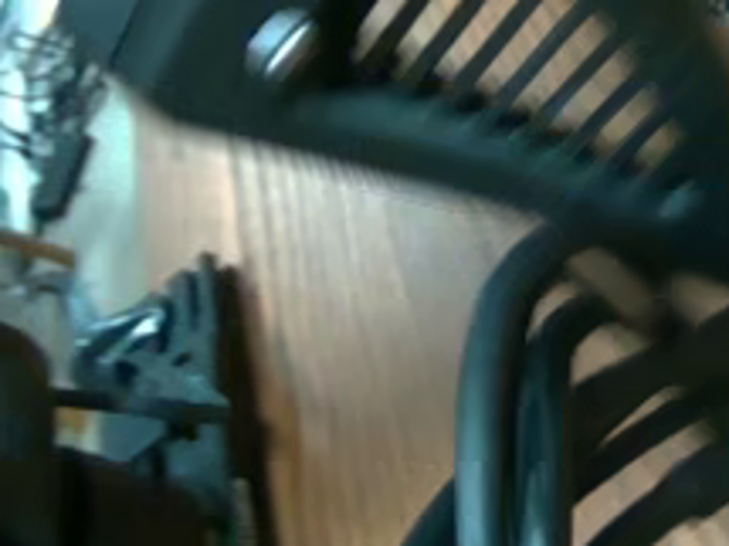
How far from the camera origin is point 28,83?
97.75 inches

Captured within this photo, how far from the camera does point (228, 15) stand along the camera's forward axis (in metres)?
0.121

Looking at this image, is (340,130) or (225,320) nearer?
(340,130)

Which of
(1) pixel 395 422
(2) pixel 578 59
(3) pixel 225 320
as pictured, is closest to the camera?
(2) pixel 578 59

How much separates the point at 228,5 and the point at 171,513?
0.988 feet

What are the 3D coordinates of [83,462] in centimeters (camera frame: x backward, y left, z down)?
(-38.7, 9.1, 6.3)

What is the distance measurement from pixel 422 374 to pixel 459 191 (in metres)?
0.293

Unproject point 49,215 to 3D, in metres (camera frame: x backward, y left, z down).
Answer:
(-2.488, 0.655, -0.125)

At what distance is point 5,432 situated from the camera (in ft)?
1.119

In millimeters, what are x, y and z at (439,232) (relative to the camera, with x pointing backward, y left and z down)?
(-449, -32, -17)

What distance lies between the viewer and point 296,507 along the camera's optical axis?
43.5 centimetres

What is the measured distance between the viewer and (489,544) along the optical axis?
3.43 inches

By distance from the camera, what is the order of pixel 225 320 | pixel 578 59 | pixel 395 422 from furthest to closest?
pixel 225 320 > pixel 395 422 > pixel 578 59

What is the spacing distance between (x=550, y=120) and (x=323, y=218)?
0.377m

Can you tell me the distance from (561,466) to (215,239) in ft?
1.532

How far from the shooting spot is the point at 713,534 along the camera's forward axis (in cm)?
31.4

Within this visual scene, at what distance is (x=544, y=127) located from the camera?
5.03 inches

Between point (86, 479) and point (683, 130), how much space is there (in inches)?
11.82

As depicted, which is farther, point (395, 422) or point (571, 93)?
point (395, 422)

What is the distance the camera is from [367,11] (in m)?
0.121

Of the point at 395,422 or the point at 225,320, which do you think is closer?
the point at 395,422

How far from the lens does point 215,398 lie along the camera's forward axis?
1.495 feet
